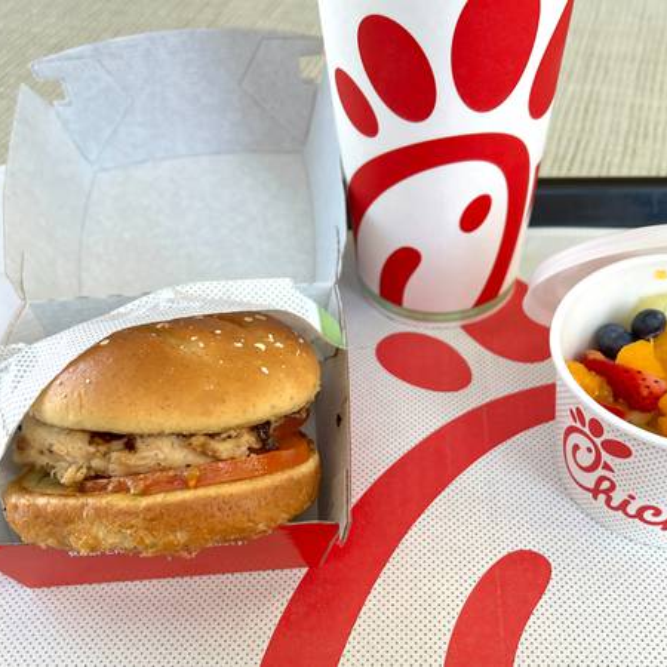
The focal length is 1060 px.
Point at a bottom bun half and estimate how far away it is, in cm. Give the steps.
Position in the image: (157, 513)
Edge pixels: (9, 525), (314, 498)
Apparent size = √((314 - 9)² + (525 - 498)²) = 306 px
Actual size ≈ 9.8 cm
Distance = focal length × actual size / apparent size = 1060 × 9.8 / 306 = 33.9 cm
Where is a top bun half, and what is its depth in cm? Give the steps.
Position in the image: (184, 378)
Edge pixels: (33, 405), (314, 360)
Apparent size = √((314 - 33)² + (405 - 360)²) = 285 px
Actual size ≈ 9.4 cm
Distance = focal length × actual size / apparent size = 1060 × 9.4 / 285 = 35.0 cm
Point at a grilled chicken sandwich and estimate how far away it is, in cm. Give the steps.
Position in the image: (169, 440)
Edge pixels: (6, 503), (317, 381)
Apparent size = √((317 - 6)² + (503 - 381)²) = 334 px
Actual size ≈ 10.9 cm
Distance = focal length × actual size / apparent size = 1060 × 10.9 / 334 = 34.6 cm
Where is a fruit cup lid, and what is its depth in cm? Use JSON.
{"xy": [660, 243], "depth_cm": 38.2}
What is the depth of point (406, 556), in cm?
36.8
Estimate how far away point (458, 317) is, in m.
0.457
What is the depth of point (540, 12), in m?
0.357
